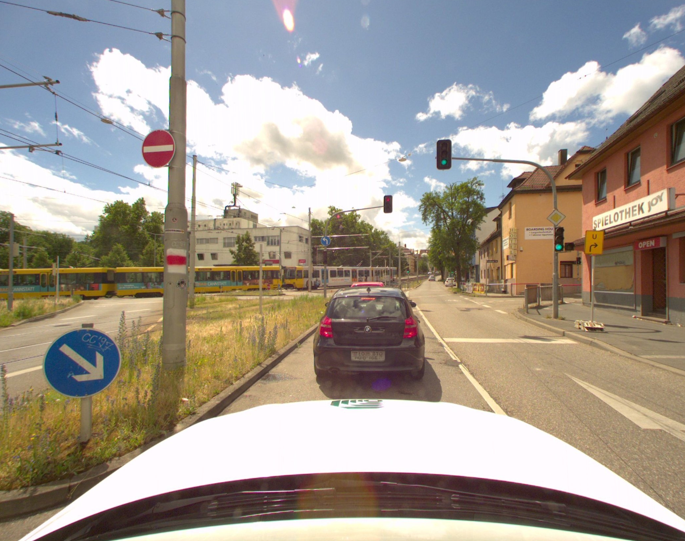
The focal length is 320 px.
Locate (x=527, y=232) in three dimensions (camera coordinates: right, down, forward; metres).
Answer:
(15.16, -3.03, 25.73)

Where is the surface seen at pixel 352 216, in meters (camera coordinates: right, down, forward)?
(2.44, -12.55, 76.09)

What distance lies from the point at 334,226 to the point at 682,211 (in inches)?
2714

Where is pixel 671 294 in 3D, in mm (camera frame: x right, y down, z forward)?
(10041, 718, 9418)

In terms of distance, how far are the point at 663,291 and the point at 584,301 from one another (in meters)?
4.38

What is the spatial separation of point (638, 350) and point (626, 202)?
27.6 feet

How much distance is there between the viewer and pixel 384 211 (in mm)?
18775

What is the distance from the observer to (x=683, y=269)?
9.10m

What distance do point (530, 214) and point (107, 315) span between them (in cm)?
2905

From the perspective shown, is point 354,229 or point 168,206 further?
point 354,229

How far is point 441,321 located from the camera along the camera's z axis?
37.3 feet

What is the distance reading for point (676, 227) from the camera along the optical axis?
28.6 feet

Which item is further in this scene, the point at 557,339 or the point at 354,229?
the point at 354,229

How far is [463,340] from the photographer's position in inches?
308

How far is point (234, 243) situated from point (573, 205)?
6520 centimetres

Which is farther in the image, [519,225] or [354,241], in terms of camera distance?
[354,241]

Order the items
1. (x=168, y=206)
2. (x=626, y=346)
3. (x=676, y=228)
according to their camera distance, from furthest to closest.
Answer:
1. (x=676, y=228)
2. (x=626, y=346)
3. (x=168, y=206)

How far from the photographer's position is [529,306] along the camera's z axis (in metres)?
15.0

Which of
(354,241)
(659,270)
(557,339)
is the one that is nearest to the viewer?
(557,339)

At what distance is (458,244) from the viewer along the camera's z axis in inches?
1491

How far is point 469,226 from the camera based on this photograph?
36.6 metres

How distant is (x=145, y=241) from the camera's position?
227ft

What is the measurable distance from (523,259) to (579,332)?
19.9 m
